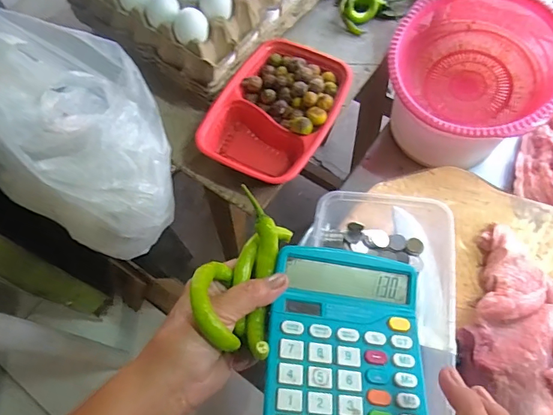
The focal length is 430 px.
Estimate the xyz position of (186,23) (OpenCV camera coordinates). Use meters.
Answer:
(-0.111, -0.227, 0.532)

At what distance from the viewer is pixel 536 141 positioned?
0.687m

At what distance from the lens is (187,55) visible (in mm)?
578

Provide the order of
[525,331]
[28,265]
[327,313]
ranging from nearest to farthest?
1. [327,313]
2. [525,331]
3. [28,265]

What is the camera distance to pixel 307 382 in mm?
300

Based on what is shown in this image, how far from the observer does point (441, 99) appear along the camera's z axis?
68.6 cm

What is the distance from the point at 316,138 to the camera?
1.773 feet

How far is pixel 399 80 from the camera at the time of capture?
611 mm

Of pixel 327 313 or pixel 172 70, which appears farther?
pixel 172 70

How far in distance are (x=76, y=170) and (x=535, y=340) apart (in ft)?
1.734

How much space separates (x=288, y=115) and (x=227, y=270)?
0.997ft

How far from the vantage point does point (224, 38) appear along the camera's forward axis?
54.4cm

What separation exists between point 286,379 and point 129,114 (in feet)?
1.127

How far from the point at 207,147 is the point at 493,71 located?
0.465 metres

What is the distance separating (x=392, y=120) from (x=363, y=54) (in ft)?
0.457

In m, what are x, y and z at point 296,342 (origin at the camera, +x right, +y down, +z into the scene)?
(0.015, 0.098, 0.315)

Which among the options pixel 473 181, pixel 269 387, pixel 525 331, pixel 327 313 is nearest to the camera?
pixel 269 387

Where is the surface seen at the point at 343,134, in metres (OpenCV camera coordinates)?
(0.244, -0.263, 1.561)

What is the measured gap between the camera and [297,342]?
12.37 inches

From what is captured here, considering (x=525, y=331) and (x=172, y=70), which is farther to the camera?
(x=172, y=70)

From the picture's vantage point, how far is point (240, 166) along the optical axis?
56.4cm

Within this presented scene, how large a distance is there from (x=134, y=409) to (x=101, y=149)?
0.930 feet

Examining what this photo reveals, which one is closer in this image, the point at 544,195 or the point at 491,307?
the point at 491,307
